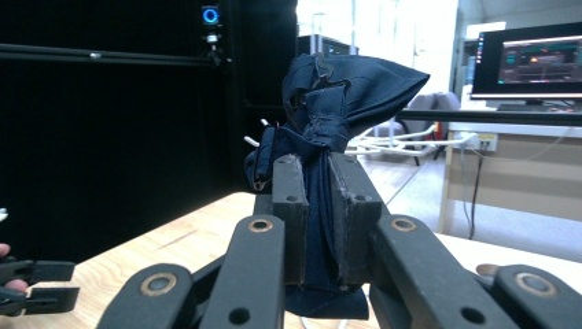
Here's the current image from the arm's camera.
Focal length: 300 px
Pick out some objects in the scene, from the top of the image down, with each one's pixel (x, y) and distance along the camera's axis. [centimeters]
1. motion capture camera: [210, 14], 136.3 cm
2. black computer monitor: [541, 63], 147.8 cm
3. wooden desk: [531, 169], 124.2 cm
4. wooden desk: [194, 240], 52.2 cm

